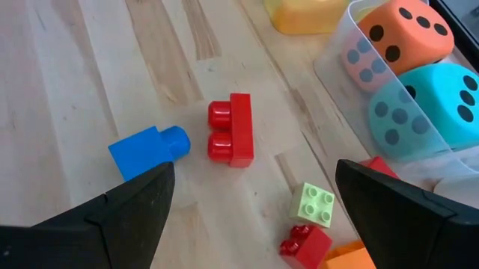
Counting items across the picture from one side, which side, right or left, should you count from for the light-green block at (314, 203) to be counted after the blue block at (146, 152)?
left

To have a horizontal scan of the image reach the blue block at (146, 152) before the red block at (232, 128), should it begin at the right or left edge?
left

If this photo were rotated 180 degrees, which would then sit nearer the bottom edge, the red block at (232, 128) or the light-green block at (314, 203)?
the red block

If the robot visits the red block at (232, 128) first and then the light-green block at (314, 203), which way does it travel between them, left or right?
right

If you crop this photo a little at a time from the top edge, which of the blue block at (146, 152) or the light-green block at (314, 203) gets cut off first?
the blue block

